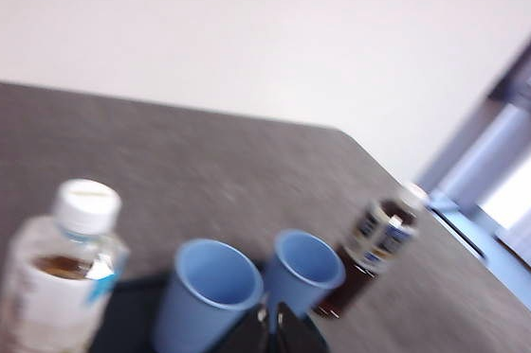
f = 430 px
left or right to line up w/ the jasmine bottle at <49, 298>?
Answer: left
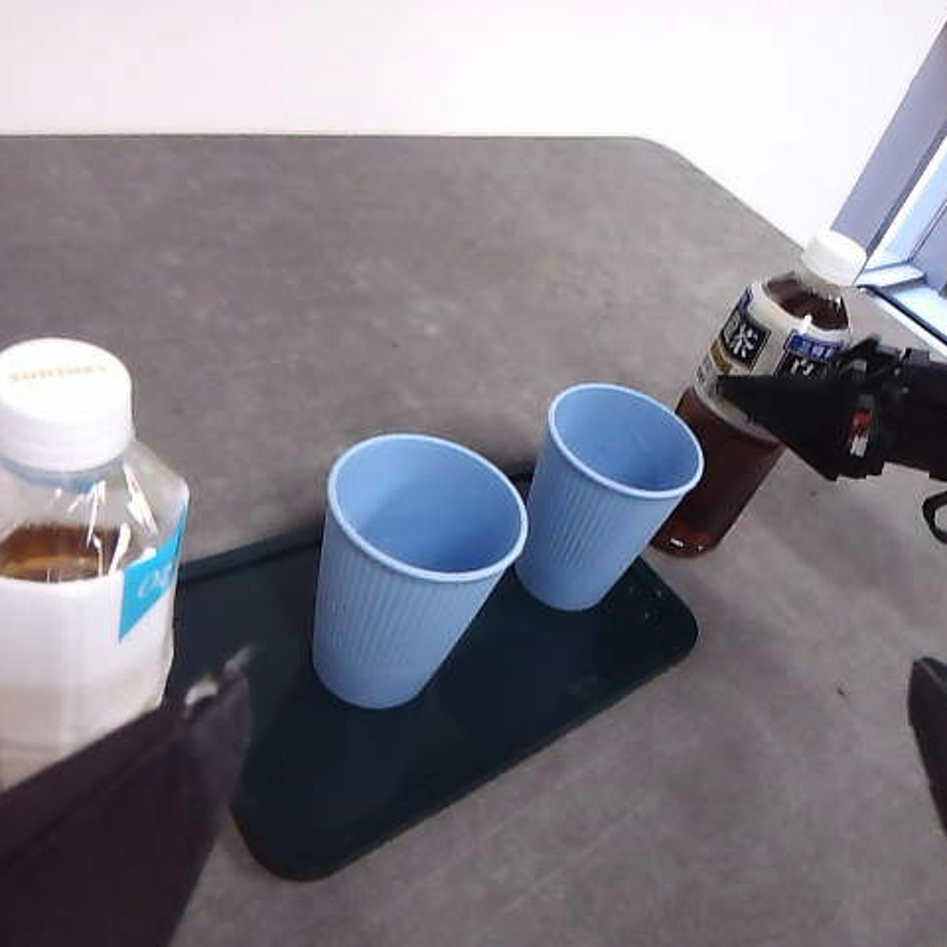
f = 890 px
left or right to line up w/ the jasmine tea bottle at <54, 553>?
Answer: left
